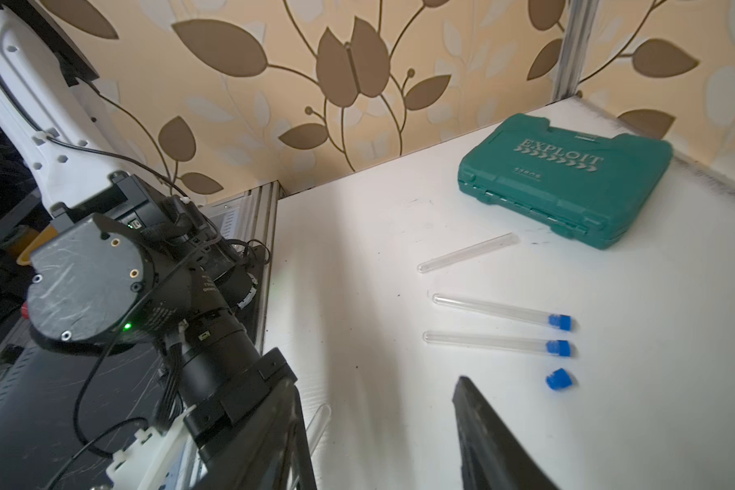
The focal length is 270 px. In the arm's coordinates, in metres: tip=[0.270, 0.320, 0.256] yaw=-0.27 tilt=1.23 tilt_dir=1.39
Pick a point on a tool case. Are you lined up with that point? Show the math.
Tool case: pixel (580, 181)
Spot straight below the gripper: (429, 474)
Gap right in the picture ~ 0.254 m
Gap up in the picture ~ 0.292 m
Picture right, in the arm's axes = (cos(yaw), sin(yaw)) = (cos(-0.27), sin(-0.27)) = (0.964, -0.267)
Picture up, in the arm's axes = (-sin(yaw), cos(yaw)) = (0.267, 0.964)
Move = gap right * picture right + gap up * picture up = 0.254 * (0.964, -0.267) + 0.292 * (0.267, 0.964) = (0.323, 0.214) m
New position = tip + move = (0.270, 0.320) + (0.323, 0.214) = (0.593, 0.534) m
Distance to move = sqrt(0.323**2 + 0.214**2) = 0.387 m
Lined up (within 0.02 m)? 0.387 >= 0.02, so no
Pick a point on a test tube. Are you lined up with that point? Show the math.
Test tube: pixel (510, 239)
Spot straight below the gripper: (429, 474)
Gap right in the picture ~ 0.157 m
Gap up in the picture ~ 0.259 m
Picture right, in the arm's axes = (cos(yaw), sin(yaw)) = (cos(-0.27), sin(-0.27)) = (0.964, -0.267)
Picture up, in the arm's axes = (-sin(yaw), cos(yaw)) = (0.267, 0.964)
Move = gap right * picture right + gap up * picture up = 0.157 * (0.964, -0.267) + 0.259 * (0.267, 0.964) = (0.221, 0.208) m
New position = tip + move = (0.270, 0.320) + (0.221, 0.208) = (0.491, 0.528) m
Distance to move = sqrt(0.221**2 + 0.208**2) = 0.303 m
Lined up (within 0.02 m)? 0.303 >= 0.02, so no
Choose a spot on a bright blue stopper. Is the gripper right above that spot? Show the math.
Bright blue stopper: pixel (559, 320)
Spot straight below the gripper: (429, 474)
Gap right in the picture ~ 0.169 m
Gap up in the picture ~ 0.131 m
Picture right, in the arm's axes = (cos(yaw), sin(yaw)) = (cos(-0.27), sin(-0.27)) = (0.964, -0.267)
Picture up, in the arm's axes = (-sin(yaw), cos(yaw)) = (0.267, 0.964)
Move = gap right * picture right + gap up * picture up = 0.169 * (0.964, -0.267) + 0.131 * (0.267, 0.964) = (0.198, 0.081) m
New position = tip + move = (0.270, 0.320) + (0.198, 0.081) = (0.468, 0.401) m
Distance to move = sqrt(0.198**2 + 0.081**2) = 0.214 m
Lined up (within 0.02 m)? 0.214 >= 0.02, so no
